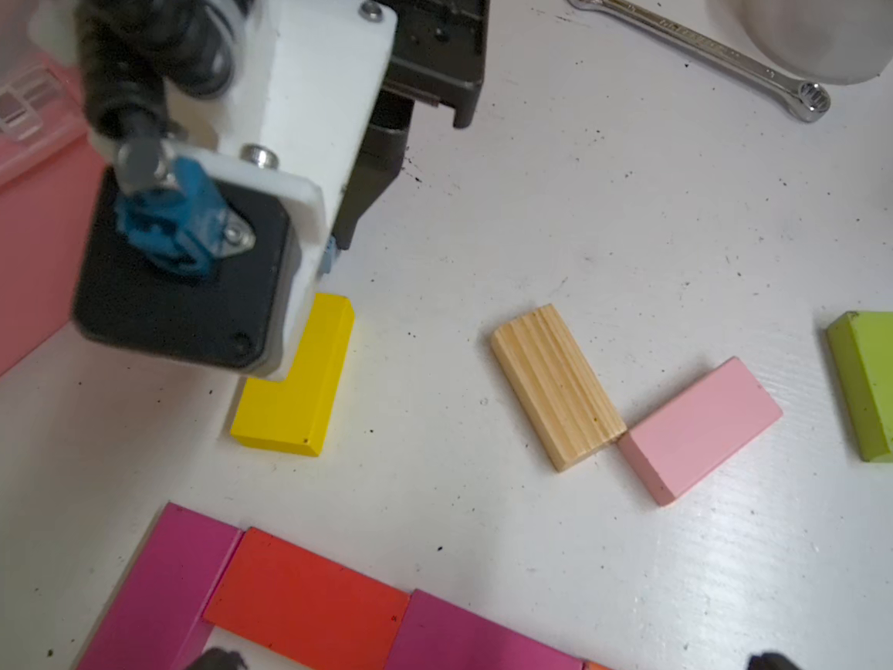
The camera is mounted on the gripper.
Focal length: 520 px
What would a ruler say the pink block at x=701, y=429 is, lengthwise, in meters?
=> Best guess, 0.061 m.
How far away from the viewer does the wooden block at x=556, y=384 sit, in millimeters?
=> 202 mm or so.
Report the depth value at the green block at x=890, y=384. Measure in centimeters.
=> Maybe 21.2 cm.
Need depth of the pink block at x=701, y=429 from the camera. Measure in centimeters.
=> Around 19.8 cm.
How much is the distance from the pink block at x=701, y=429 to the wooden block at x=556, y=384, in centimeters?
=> Around 5.8 cm.
